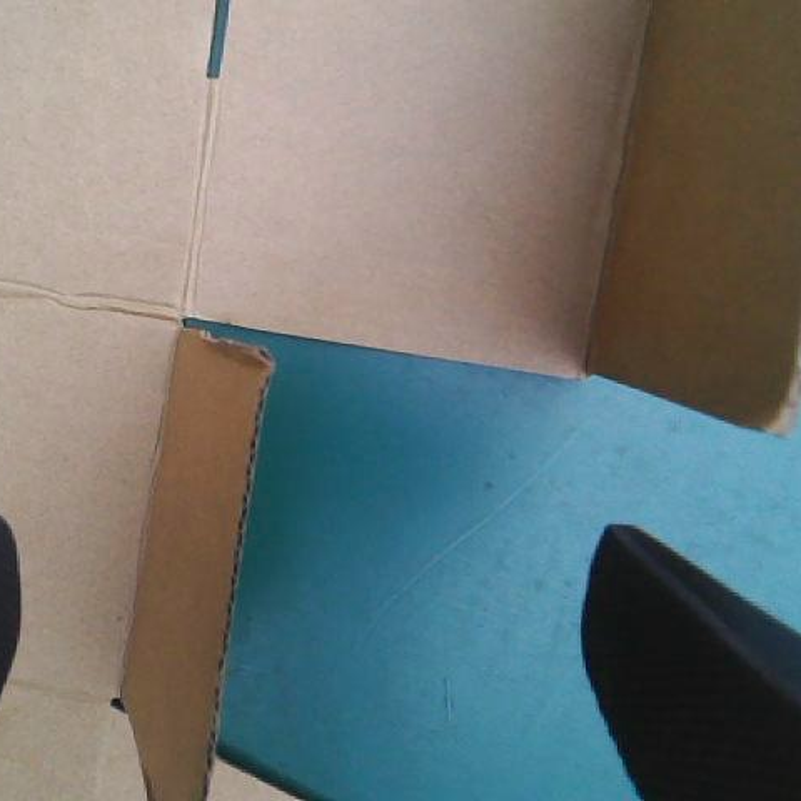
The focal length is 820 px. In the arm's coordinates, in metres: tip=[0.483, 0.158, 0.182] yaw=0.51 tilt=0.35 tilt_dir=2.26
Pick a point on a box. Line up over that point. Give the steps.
Box: pixel (396, 166)
Where the gripper would land: (321, 480)
Error right in the picture ≈ 0.018 m
Error up in the picture ≈ 0.081 m
Picture right, in the arm's axes = (cos(yaw), sin(yaw)) = (cos(0.51), sin(0.51)) = (0.873, 0.488)
Picture up, in the arm's axes = (-sin(yaw), cos(yaw)) = (-0.488, 0.873)
Move = error right * picture right + error up * picture up = 0.018 * (0.873, 0.488) + 0.081 * (-0.488, 0.873) = (-0.024, 0.079) m
Target = tip + move = (0.483, 0.158) + (-0.024, 0.079) = (0.459, 0.237) m
Distance to move = sqrt((-0.024)^2 + 0.079^2) = 0.083 m
Lined up already (within 0.02 m)? 0.083 >= 0.02, so no
